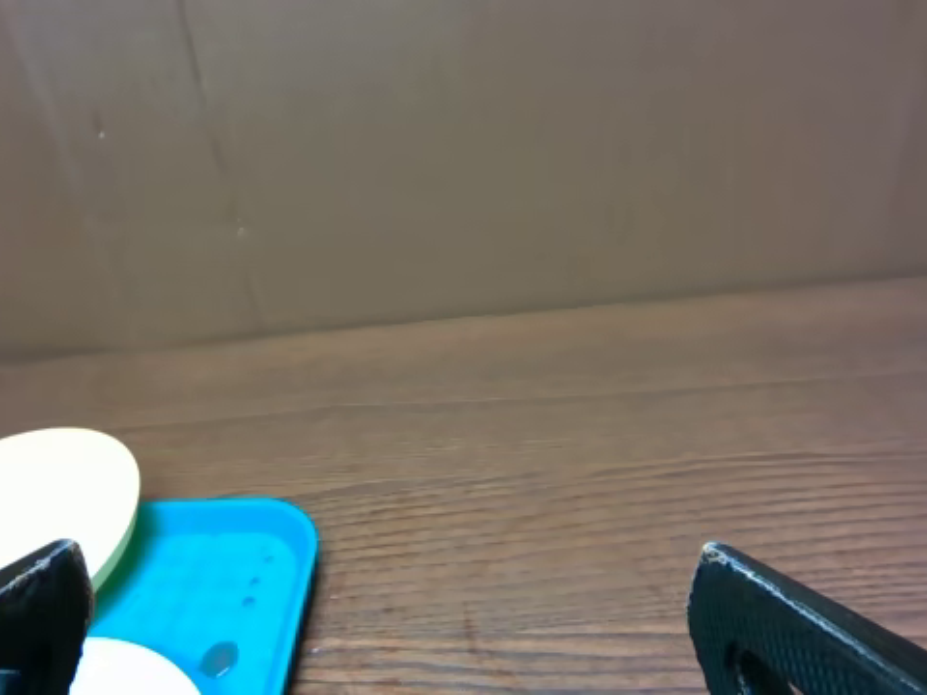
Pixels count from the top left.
Q1. What's the move from fingertips to the turquoise tray at (205, 591), per gripper axis? Report lengths in millimeters. A rough figure will do.
A1. 100 mm left, 192 mm down, 181 mm forward

